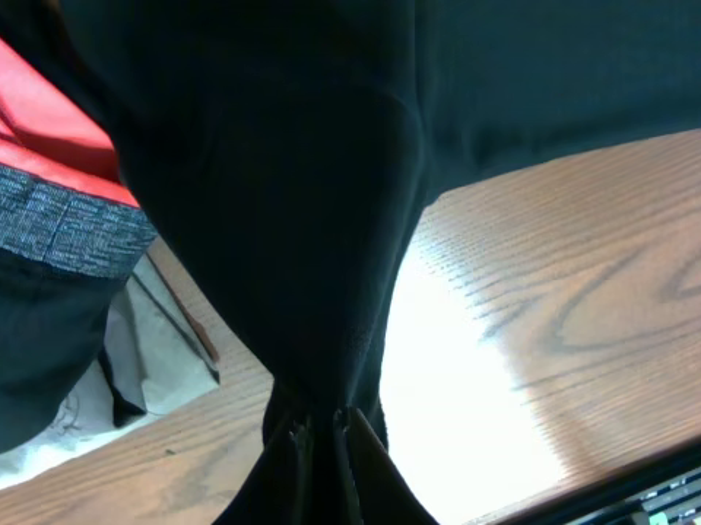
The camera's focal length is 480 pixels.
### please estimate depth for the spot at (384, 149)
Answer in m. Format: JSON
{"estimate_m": 0.27}

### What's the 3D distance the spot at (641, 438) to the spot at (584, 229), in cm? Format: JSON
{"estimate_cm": 21}

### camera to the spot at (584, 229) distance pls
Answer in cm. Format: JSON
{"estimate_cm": 34}

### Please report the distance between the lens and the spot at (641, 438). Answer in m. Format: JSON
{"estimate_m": 0.41}

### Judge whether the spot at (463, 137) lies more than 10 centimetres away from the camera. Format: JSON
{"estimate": true}

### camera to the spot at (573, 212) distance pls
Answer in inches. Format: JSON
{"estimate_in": 13}

